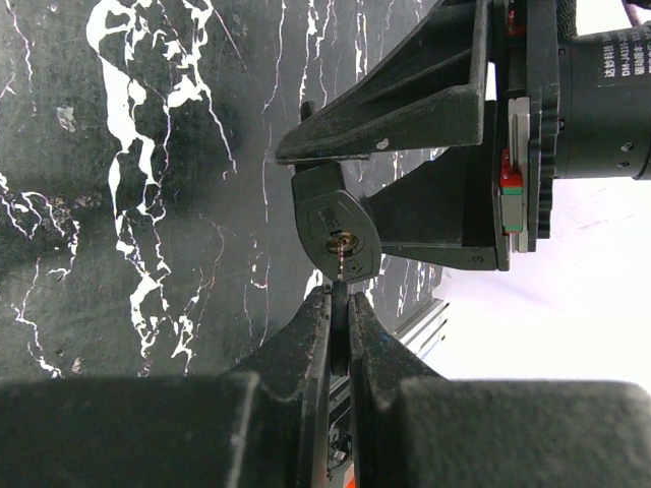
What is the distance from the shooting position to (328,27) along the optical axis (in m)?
0.28

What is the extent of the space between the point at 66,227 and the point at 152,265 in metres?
0.04

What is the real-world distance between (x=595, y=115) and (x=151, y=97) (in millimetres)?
167

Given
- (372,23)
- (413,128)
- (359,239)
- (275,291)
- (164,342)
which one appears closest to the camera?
(413,128)

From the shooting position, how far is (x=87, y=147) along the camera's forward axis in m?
0.16

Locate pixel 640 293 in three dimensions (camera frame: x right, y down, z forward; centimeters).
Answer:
(40.7, 6.4, 54.4)

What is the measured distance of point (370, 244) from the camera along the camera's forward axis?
0.17m

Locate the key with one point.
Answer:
(340, 320)

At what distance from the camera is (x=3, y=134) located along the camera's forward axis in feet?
0.44

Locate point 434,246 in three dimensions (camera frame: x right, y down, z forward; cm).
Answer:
(5.0, 0.1, 19.7)

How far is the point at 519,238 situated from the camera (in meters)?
0.19

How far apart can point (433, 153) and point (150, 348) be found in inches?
15.94

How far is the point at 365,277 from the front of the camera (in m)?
0.18

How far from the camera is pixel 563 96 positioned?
15.6 centimetres

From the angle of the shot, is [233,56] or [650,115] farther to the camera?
[233,56]

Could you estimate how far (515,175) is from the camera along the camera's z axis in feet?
0.52

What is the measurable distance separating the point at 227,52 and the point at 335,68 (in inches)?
4.11

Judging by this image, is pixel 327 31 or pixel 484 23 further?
pixel 327 31
